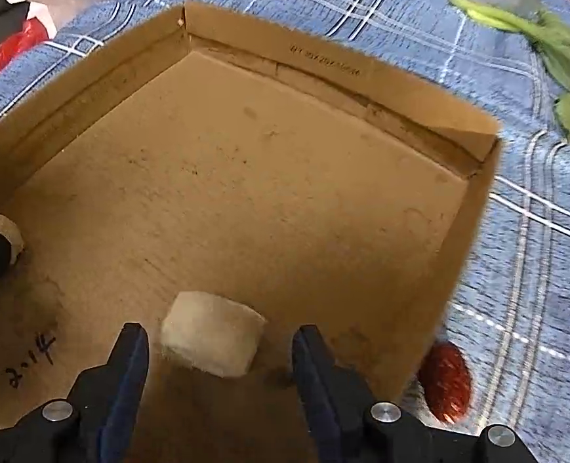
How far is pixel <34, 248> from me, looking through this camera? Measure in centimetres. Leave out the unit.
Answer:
16.2
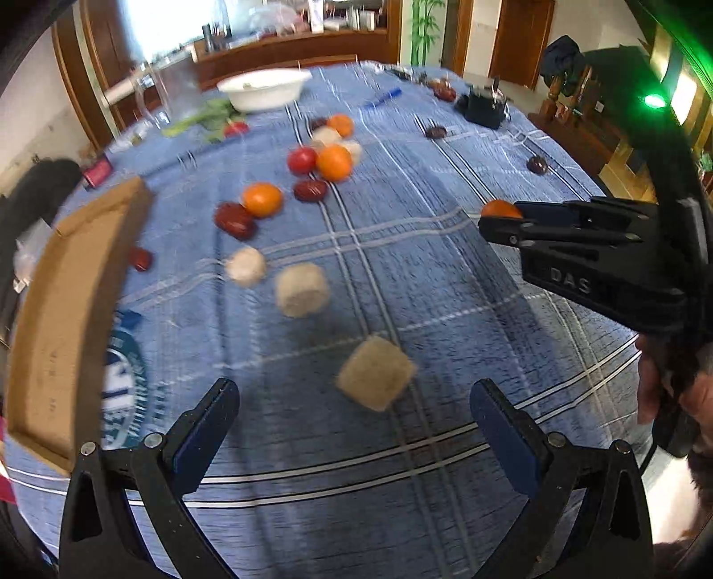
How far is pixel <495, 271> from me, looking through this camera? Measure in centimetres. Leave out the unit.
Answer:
18.6
